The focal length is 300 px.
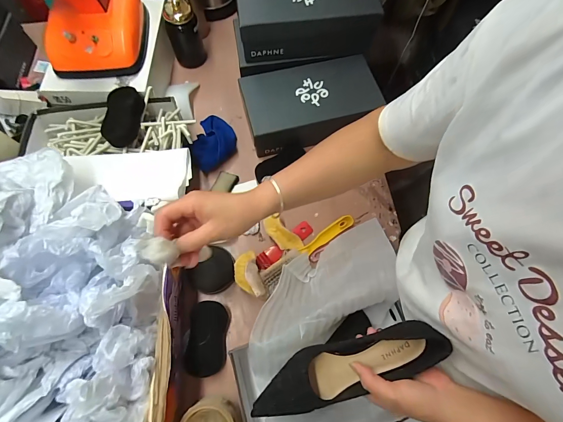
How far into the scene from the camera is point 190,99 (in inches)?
29.38

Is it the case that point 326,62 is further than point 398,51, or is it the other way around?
point 398,51

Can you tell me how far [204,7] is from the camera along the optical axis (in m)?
0.826

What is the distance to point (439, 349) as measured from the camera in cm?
35.4

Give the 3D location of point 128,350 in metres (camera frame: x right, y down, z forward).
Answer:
(-0.201, 0.183, 0.399)

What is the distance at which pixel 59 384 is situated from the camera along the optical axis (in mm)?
392

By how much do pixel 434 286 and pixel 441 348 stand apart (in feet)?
0.245

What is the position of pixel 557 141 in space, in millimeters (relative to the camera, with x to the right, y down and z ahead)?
(188, -47, 207)

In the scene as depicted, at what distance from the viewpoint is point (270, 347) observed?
483mm

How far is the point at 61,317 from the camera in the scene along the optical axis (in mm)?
386

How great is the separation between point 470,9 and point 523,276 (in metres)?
1.118

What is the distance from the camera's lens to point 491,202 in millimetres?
251

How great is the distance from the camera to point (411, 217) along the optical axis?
50.69 inches

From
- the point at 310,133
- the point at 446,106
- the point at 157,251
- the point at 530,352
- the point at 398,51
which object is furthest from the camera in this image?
the point at 398,51

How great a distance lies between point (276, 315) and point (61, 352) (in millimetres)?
319

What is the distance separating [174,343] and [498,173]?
0.519 m

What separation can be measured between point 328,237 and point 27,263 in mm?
500

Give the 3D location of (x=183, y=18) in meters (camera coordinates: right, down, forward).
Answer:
(-0.223, -0.435, 0.688)

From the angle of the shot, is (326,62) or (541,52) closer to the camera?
(541,52)

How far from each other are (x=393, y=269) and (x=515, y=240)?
11.98 inches

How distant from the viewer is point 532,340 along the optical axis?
230mm

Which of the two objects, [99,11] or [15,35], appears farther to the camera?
[15,35]

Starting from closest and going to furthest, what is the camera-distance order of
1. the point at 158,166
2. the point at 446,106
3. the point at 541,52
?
1. the point at 541,52
2. the point at 446,106
3. the point at 158,166
